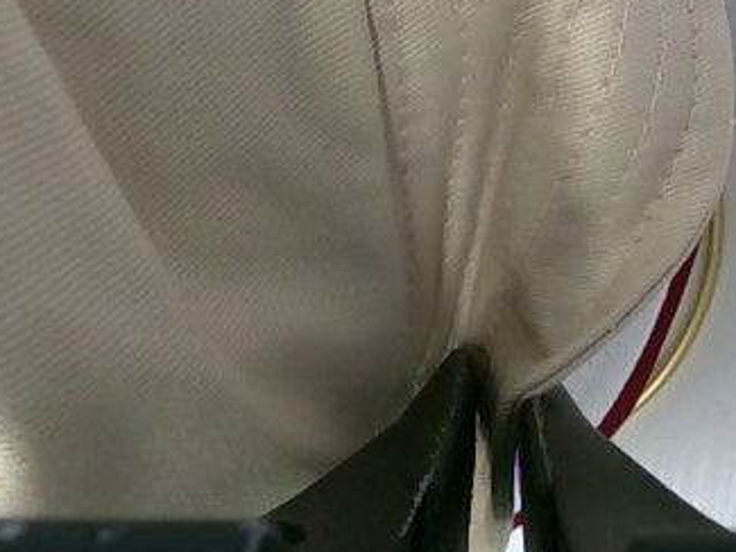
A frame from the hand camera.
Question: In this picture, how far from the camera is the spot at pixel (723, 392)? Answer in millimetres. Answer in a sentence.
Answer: Along the camera's viewing axis, the spot at pixel (723, 392) is 239 mm out.

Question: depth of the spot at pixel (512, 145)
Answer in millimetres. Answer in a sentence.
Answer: The estimated depth of the spot at pixel (512, 145) from the camera is 149 mm.

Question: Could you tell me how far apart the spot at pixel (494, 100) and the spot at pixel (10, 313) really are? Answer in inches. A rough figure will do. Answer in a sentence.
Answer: The 3D distance between the spot at pixel (494, 100) and the spot at pixel (10, 313) comes to 3 in.

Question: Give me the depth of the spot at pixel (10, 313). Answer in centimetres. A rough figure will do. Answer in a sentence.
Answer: From the lens, the spot at pixel (10, 313) is about 11 cm away.

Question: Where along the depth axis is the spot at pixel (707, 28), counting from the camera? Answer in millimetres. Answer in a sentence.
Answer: From the viewpoint of this photo, the spot at pixel (707, 28) is 147 mm away.

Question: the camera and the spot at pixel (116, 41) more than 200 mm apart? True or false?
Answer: False

